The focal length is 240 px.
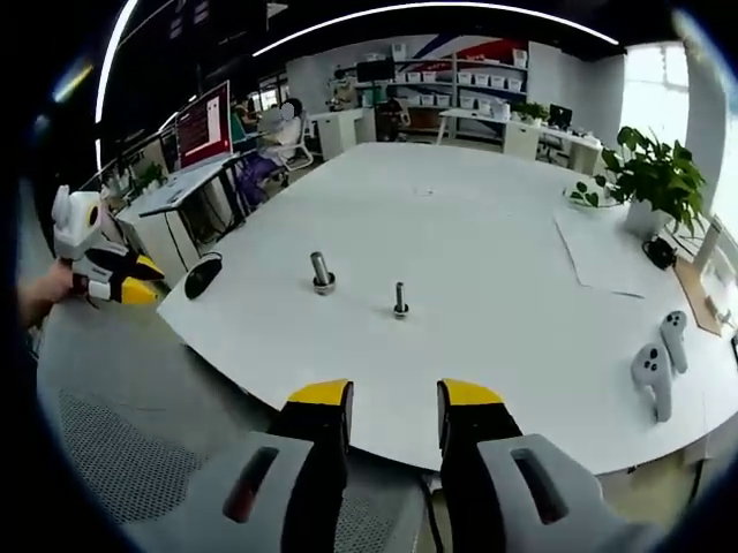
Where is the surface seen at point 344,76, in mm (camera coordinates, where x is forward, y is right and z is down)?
(3730, -860, -4112)

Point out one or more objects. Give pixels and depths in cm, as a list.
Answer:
- table (483, 287): 36.0 cm
- washer-bearing post (323, 273): 35.6 cm
- stud (400, 300): 31.0 cm

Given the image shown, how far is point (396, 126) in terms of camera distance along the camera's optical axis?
392.7cm

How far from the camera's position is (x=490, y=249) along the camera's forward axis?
0.427 m

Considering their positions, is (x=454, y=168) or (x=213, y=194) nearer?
(x=454, y=168)

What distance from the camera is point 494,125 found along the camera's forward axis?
4005 millimetres

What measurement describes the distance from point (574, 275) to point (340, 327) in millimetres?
423

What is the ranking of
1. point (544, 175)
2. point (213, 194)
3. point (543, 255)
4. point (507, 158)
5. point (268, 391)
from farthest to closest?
point (213, 194)
point (507, 158)
point (544, 175)
point (543, 255)
point (268, 391)

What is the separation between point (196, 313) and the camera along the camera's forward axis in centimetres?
36.0

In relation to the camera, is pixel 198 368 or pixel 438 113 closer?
pixel 198 368

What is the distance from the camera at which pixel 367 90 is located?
3.372 metres

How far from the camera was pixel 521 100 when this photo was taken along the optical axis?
3.356 metres

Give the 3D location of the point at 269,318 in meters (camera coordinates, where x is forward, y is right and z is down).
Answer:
(0.347, -0.182, 0.066)

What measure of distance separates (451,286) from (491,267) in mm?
89

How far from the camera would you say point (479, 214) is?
522 millimetres

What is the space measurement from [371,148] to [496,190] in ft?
2.239

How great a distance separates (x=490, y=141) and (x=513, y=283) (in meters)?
5.130

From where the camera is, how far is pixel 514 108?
2358 mm
